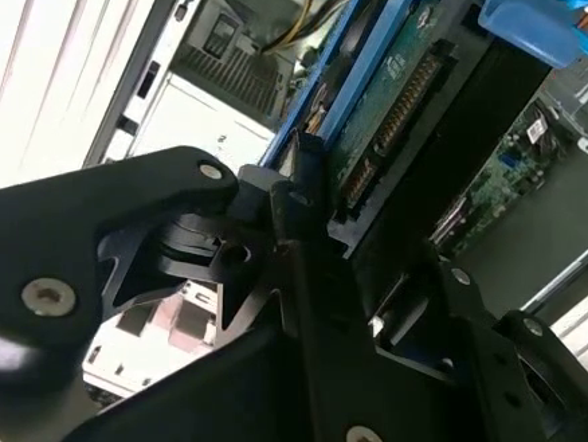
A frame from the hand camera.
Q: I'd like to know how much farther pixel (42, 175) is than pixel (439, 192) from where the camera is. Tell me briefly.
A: 47 centimetres more distance.
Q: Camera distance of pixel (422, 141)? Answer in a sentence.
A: It's about 11 centimetres away.
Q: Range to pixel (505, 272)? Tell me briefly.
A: Around 47 centimetres.
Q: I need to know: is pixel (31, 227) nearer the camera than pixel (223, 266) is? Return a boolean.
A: True
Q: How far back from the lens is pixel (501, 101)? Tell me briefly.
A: Looks like 11 centimetres.
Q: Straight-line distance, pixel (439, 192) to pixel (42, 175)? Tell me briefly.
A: Close to 56 centimetres.
